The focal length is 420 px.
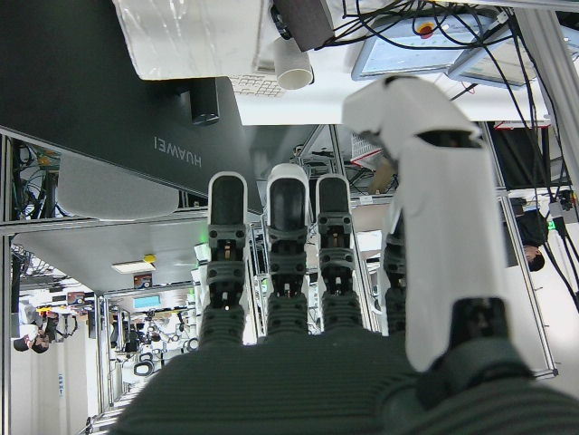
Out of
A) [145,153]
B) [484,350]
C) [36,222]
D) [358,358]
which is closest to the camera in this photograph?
[484,350]

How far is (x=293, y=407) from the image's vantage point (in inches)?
4.31

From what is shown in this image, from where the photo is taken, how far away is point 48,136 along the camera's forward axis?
1.409 ft

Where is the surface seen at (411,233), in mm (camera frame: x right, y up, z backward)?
(35, -4, -121)

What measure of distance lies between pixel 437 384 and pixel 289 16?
818 mm

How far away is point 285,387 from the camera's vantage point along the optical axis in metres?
0.12

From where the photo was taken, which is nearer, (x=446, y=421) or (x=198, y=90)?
(x=446, y=421)

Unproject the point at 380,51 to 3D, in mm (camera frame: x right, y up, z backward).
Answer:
(217, 410, -1020)

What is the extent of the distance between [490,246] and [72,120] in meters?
0.47

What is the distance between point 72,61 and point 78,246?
217.0 centimetres

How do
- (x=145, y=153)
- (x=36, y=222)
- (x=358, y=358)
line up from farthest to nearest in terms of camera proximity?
(x=36, y=222), (x=145, y=153), (x=358, y=358)

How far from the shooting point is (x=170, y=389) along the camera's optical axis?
11.5cm

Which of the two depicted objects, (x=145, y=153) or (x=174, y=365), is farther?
(x=145, y=153)

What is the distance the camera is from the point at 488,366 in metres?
0.10

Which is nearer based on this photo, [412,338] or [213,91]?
[412,338]

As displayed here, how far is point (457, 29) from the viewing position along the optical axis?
37.55 inches

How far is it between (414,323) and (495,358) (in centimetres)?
2.3

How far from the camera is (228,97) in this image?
870 mm

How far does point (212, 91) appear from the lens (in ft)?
1.99

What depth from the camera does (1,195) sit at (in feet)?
6.59

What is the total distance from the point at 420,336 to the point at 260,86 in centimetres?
105.7

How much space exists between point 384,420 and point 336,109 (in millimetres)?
1272

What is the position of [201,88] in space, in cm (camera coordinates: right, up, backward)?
(-12.9, 19.0, -60.4)
